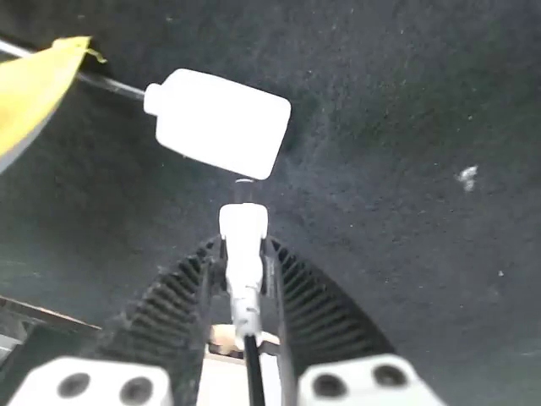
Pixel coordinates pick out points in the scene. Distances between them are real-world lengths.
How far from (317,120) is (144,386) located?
0.393 feet

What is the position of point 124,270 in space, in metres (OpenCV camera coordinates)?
(-0.083, 0.043, 0.227)

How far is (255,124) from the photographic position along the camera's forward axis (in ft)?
0.48

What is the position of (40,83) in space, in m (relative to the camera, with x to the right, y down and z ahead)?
(-0.075, -0.038, 0.129)

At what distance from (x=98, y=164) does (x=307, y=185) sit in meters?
0.10

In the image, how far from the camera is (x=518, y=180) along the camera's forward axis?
0.561 feet

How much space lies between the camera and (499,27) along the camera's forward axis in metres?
0.14

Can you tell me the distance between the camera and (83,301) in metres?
0.25

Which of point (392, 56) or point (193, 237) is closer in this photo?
point (392, 56)

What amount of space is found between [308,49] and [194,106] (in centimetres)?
4.8

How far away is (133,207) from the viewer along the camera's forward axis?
198 mm

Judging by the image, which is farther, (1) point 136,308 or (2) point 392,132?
(2) point 392,132

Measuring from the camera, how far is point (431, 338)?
0.796 ft

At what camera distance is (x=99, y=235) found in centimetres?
21.2

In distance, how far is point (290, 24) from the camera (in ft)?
0.46

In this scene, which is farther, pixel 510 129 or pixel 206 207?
pixel 206 207

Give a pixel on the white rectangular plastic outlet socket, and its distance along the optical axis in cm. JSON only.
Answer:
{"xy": [219, 123], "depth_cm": 14.8}

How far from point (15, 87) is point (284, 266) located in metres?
0.10

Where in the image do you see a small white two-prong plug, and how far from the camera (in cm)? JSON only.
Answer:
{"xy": [244, 226], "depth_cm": 12.3}
